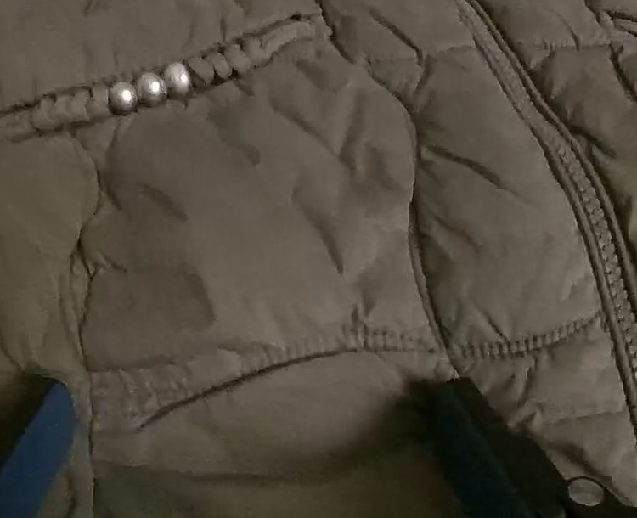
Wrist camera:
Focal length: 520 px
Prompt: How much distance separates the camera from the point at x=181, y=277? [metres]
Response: Roughly 0.118 m.

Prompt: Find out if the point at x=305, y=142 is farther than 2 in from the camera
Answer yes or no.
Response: Yes.

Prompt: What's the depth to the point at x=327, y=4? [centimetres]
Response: Roughly 18.0 cm.

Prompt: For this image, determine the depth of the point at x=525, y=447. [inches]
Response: Roughly 3.4 in.

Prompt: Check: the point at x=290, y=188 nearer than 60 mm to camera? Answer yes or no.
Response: No.

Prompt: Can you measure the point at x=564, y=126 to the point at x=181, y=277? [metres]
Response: Roughly 0.124 m.

